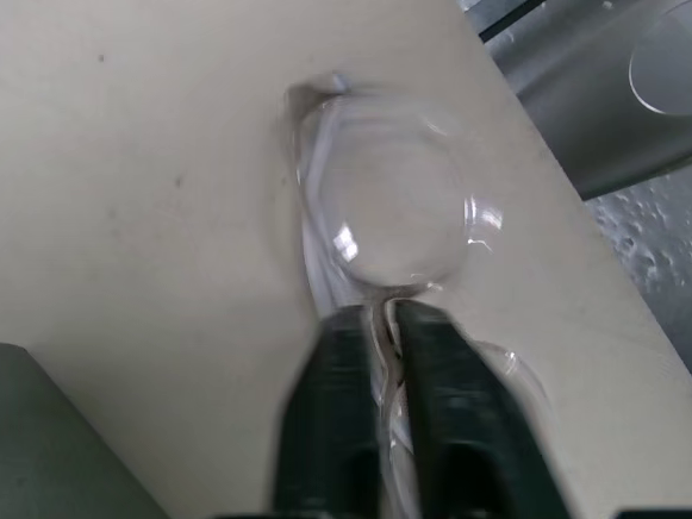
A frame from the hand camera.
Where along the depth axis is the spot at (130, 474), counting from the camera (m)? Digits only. 0.101
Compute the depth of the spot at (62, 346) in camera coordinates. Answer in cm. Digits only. 10.3
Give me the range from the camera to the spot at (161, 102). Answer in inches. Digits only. 4.2
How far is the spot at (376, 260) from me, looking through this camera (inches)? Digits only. 4.2
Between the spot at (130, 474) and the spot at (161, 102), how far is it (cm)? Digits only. 8.4
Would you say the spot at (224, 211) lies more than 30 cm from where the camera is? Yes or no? no
